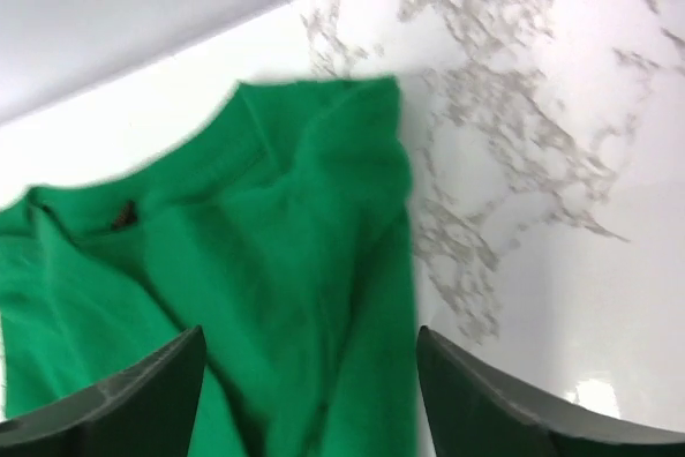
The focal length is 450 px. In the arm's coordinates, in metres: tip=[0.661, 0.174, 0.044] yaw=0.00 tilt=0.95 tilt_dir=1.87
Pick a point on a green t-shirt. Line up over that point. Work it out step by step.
Green t-shirt: at (262, 236)
Where the gripper would land: (310, 340)
Offset right in the image ≈ -0.021 m
Offset up in the image ≈ 0.036 m
Image right, in the arm's axes = (cos(yaw), sin(yaw)) = (cos(0.00), sin(0.00)) = (1.000, 0.000)
Image up, in the arm's axes = (-sin(yaw), cos(yaw)) = (0.000, 1.000)
Move = offset right × image right + offset up × image up = -0.021 × (1.000, 0.000) + 0.036 × (0.000, 1.000) = (-0.021, 0.036) m
Target = tip + move = (0.661, 0.174) + (-0.021, 0.036) = (0.640, 0.210) m
Distance to move = √((-0.021)² + 0.036²) = 0.042 m
Lined up before moving (within 0.02 m)? 0.042 ≥ 0.02, so no
